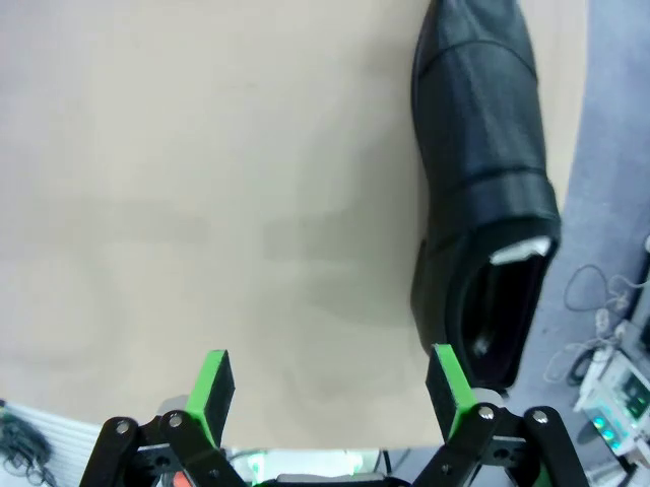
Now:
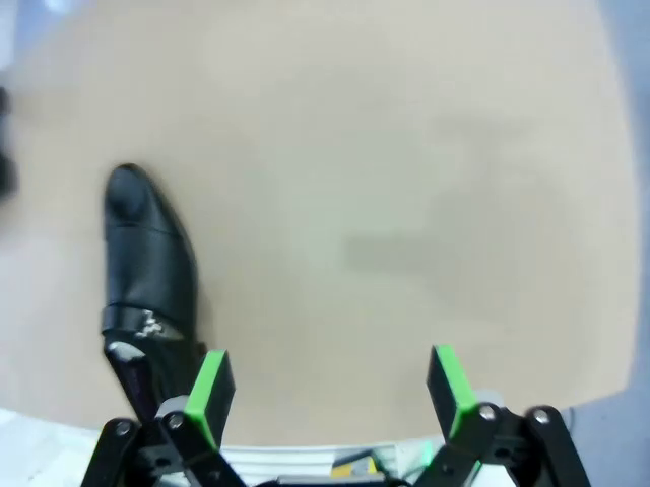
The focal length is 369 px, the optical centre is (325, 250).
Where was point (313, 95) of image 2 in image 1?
[158, 56]
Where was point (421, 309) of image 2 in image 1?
[248, 336]
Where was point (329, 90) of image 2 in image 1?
[179, 53]
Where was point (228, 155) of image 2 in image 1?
[50, 118]
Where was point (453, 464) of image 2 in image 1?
on the gripper
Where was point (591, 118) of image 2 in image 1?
hidden
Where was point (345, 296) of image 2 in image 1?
[163, 306]
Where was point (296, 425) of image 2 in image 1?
[117, 413]
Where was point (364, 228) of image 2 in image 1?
[190, 238]
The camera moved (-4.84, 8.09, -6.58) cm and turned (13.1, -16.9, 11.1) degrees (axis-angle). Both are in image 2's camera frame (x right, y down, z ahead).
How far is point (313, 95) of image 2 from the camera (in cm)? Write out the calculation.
Same point in image 1: (158, 56)
Lens distortion: too large to triangulate
Depth by eye ≈ 31.0 cm
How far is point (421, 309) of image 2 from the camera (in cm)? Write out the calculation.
Same point in image 1: (248, 336)
Lens distortion: small
Corrected for the turn = (248, 336) rotated by (-13.1, 16.9, -11.1) degrees = (384, 434)
Shift in y = 434 - 309 = 125 px
Pixels from centre = 434 - 250 = 184 px
Depth = (focal length · move down - pixels from centre · move ahead) / shift = (369 · 8.09 - 184 · (-6.58)) / 125 = (2985.21 - (-1210.72)) / 125 = 4195.93 / 125 = 33.6 cm
